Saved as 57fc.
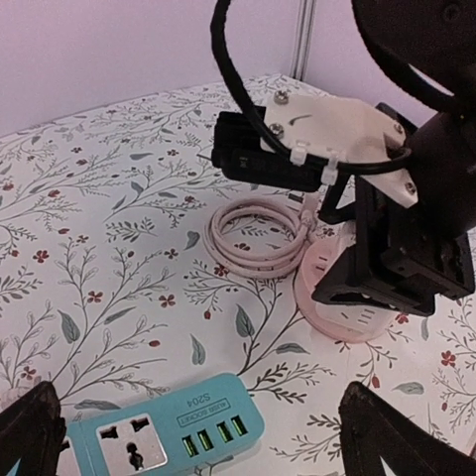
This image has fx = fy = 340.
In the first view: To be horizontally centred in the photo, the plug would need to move right.
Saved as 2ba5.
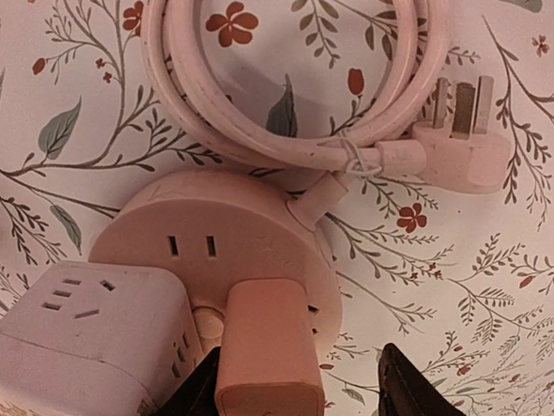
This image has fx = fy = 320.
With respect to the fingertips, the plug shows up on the right side of the frame.
